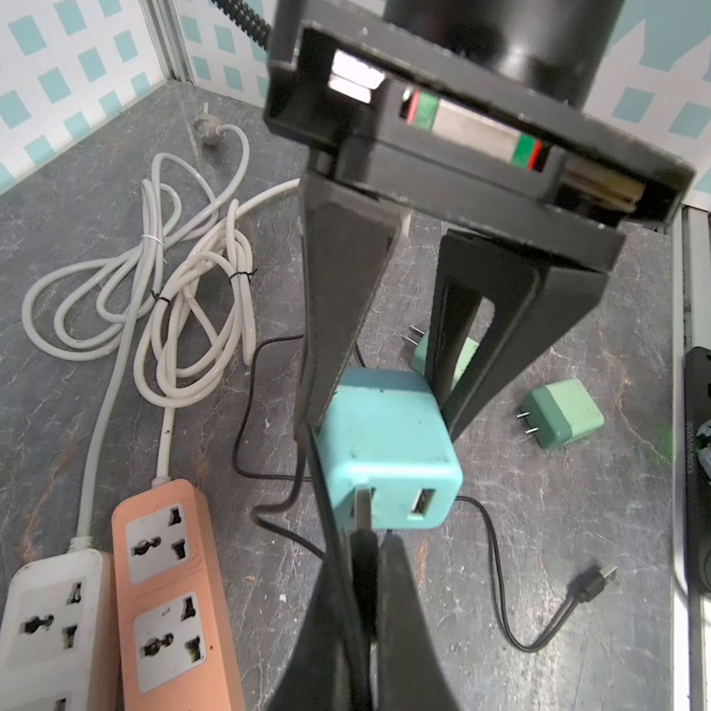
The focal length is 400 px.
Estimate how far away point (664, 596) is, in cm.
26.0
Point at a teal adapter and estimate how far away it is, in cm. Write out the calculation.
Position in the image: (385, 445)
Opposite edges: (321, 464), (448, 433)
Size in pixels = sqrt((448 - 321)**2 + (464 - 433)**2) = 131 px
True size ~ 4.0 cm
Depth = focal length * true size / size in pixels = 400 * 4.0 / 131 = 12.2 cm
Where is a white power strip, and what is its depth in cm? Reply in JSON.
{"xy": [57, 647], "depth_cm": 20.9}
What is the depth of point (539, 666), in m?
0.237
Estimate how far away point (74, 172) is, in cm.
46.7
